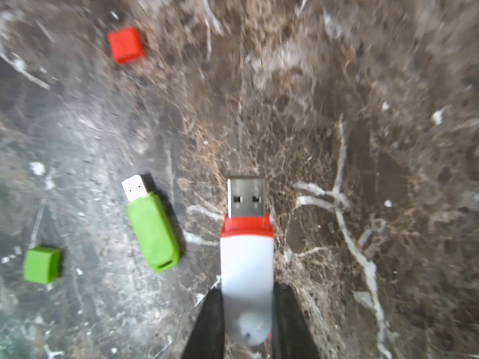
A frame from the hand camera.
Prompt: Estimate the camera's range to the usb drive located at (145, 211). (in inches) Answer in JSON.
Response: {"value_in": 6.4}

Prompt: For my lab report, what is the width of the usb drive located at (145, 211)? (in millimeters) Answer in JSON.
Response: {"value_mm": 21}

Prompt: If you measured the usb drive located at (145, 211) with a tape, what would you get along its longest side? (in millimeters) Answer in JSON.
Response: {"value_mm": 57}

